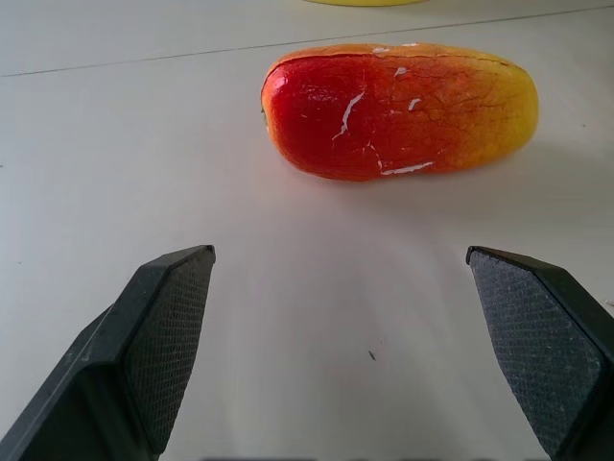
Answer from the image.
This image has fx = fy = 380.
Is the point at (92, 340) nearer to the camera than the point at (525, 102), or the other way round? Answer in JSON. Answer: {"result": "point at (92, 340)"}
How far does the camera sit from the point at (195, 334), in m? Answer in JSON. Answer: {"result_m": 0.087}
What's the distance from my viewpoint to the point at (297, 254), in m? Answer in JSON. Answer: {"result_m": 0.135}
